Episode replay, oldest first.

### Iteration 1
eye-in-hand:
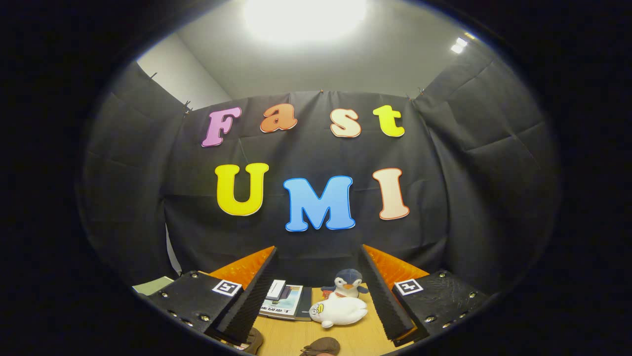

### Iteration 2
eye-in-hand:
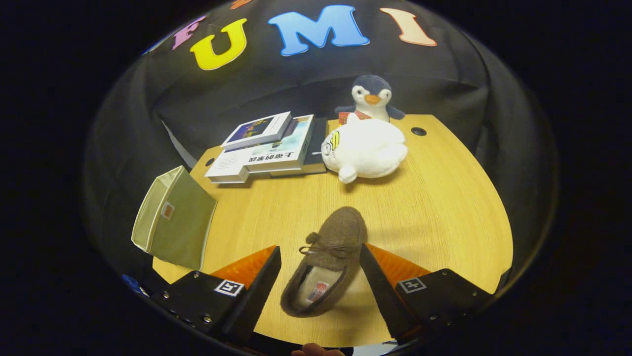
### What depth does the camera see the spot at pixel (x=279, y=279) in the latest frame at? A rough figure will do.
The depth is 262 millimetres.


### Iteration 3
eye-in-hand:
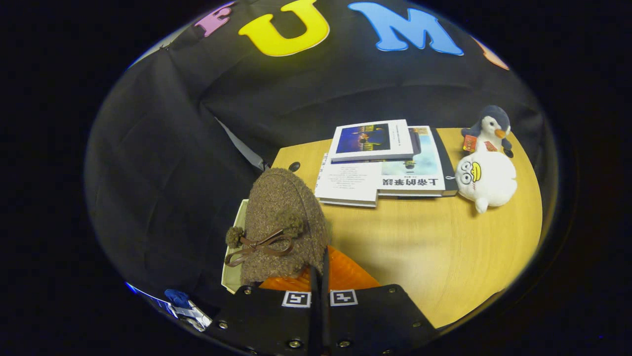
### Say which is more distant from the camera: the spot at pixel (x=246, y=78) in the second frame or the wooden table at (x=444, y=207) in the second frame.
The spot at pixel (x=246, y=78) in the second frame, I'd say.

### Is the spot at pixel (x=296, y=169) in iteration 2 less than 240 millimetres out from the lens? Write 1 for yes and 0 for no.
0

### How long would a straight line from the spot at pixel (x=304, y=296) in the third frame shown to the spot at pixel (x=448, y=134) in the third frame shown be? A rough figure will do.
About 677 millimetres.

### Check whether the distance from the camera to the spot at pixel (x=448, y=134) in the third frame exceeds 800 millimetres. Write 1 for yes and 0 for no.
0

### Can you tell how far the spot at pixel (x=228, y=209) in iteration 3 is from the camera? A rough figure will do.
886 millimetres or so.

